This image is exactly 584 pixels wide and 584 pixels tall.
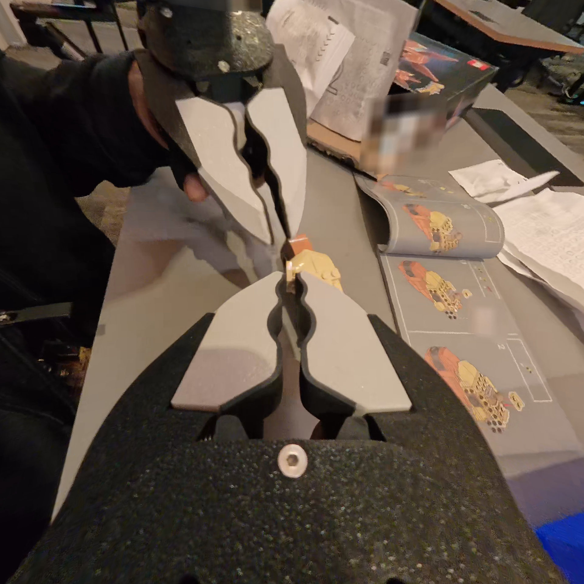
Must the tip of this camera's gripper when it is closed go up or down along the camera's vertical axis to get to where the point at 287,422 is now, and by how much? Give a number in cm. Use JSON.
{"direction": "down", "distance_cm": 10.2}

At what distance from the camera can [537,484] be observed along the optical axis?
17.5 centimetres

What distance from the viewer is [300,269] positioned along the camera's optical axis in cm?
18.3

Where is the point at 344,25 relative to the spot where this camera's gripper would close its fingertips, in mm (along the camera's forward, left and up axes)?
(159, -65, 320)

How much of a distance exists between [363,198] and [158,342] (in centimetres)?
28.1

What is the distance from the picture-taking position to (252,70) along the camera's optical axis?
14.5cm

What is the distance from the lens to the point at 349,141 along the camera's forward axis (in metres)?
0.376

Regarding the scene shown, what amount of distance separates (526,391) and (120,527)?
0.285 metres

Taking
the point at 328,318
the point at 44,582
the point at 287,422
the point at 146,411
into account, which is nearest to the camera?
the point at 44,582

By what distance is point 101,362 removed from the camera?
0.178m

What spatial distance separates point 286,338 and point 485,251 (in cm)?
23.2

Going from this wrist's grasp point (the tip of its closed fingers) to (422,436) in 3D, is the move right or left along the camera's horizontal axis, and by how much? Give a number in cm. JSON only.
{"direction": "right", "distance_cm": 3.1}

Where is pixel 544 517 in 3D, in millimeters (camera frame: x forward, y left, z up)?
(166, -170, -152)

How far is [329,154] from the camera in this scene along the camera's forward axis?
0.356m

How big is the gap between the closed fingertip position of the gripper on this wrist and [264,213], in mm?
38

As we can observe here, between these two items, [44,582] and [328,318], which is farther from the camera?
[328,318]

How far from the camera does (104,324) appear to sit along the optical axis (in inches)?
7.57

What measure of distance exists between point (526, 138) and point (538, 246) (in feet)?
1.172

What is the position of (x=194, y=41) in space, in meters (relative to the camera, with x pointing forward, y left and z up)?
(0.139, 0.055, 0.142)

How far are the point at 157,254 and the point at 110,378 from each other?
0.370ft

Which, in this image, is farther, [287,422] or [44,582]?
[287,422]

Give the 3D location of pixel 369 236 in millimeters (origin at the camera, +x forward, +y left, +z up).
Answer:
(281, -89, 63)

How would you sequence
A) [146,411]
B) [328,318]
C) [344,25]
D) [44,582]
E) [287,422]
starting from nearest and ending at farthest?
[44,582]
[146,411]
[328,318]
[287,422]
[344,25]

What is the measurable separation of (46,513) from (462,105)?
651 mm

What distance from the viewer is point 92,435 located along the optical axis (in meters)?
0.156

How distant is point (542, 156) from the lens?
0.444 meters

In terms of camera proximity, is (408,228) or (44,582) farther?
(408,228)
